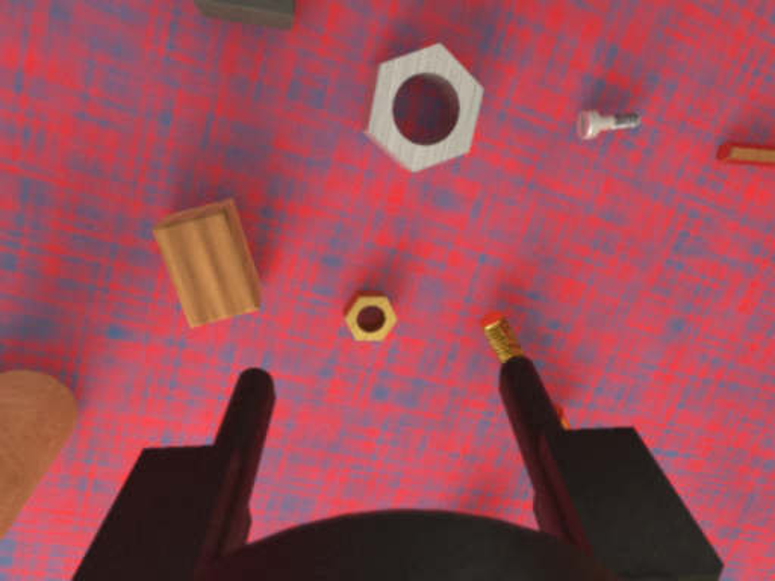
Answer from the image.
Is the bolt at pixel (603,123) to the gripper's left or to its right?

right

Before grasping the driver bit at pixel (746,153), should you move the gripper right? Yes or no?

yes

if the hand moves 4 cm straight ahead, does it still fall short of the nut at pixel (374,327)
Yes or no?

yes

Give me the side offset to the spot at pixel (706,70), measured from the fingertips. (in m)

0.138 m to the right

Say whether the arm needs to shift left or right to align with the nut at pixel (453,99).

right

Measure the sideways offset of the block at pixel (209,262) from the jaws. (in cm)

6.0 cm to the left

